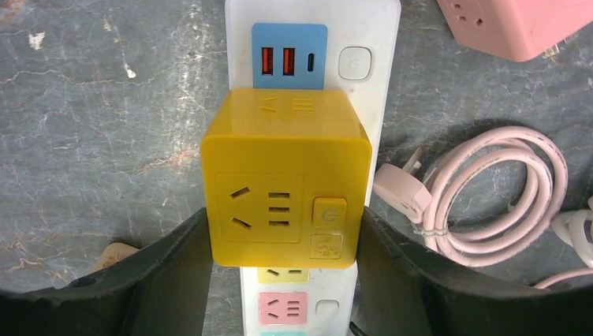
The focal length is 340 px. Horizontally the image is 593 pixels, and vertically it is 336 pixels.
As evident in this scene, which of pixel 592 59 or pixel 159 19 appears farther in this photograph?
pixel 592 59

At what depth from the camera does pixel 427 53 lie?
7.53 inches

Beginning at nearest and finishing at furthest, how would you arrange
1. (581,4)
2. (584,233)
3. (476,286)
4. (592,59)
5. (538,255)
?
1. (476,286)
2. (581,4)
3. (592,59)
4. (584,233)
5. (538,255)

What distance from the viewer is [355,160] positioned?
11.6cm

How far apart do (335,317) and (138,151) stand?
0.574 ft

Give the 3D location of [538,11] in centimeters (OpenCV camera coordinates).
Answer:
(9.0, -5.8, 12.8)

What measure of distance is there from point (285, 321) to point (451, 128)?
172 millimetres

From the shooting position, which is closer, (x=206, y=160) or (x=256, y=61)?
(x=206, y=160)

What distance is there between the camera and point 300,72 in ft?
0.515

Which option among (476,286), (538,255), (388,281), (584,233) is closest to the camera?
(476,286)

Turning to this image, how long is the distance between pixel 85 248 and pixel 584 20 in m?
0.303

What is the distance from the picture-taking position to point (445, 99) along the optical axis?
8.06 inches

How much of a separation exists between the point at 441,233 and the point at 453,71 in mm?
101

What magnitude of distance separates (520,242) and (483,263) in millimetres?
31

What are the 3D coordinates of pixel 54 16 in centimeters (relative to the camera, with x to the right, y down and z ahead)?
(-12.3, -7.7, 16.9)

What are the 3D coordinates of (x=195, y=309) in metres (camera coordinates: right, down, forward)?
(-0.033, 0.046, 0.110)

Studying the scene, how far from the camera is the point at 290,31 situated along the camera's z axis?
149 millimetres

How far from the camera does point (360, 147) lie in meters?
0.114

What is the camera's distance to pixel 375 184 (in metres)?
0.204

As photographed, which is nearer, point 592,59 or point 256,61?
point 256,61

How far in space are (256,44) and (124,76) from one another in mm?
85

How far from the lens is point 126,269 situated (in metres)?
0.080

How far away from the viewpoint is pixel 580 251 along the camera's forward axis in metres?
0.212
